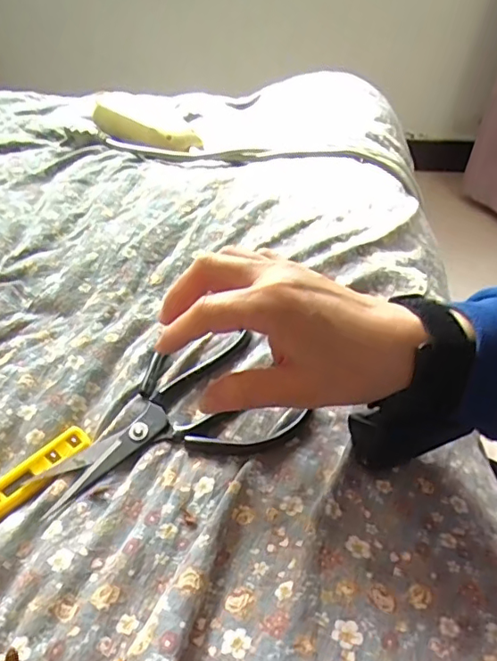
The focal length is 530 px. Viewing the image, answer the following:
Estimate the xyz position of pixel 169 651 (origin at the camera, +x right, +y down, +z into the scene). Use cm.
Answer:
(-3.4, 14.1, 23.2)

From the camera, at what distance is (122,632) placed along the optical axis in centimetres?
25.6

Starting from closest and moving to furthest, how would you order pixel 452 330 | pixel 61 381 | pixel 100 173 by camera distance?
pixel 452 330, pixel 61 381, pixel 100 173

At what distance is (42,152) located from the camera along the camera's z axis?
0.61m

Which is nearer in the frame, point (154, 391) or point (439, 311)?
point (439, 311)

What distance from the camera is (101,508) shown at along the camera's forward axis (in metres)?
0.30

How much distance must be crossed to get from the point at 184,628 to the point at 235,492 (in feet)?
0.24

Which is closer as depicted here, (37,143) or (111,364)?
(111,364)

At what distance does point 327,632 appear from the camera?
245 mm

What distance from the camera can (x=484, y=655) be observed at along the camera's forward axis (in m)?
0.25

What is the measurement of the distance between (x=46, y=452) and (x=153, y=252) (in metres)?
0.20

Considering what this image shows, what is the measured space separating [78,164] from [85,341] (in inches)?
10.46

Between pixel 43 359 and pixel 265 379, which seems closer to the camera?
pixel 265 379

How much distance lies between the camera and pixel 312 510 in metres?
0.28

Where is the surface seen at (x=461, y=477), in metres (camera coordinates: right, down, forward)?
(0.138, 0.096, 0.342)

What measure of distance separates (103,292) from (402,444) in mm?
255

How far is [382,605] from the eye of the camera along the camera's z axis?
0.839ft

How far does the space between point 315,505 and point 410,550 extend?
0.183 feet

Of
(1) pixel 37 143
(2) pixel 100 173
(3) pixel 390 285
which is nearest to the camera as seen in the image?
(3) pixel 390 285

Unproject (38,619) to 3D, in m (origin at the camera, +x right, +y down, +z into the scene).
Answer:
(-0.103, 0.142, 0.260)

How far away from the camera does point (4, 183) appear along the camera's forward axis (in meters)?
0.55

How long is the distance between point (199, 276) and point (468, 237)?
49.40 inches

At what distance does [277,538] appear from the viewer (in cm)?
28.1
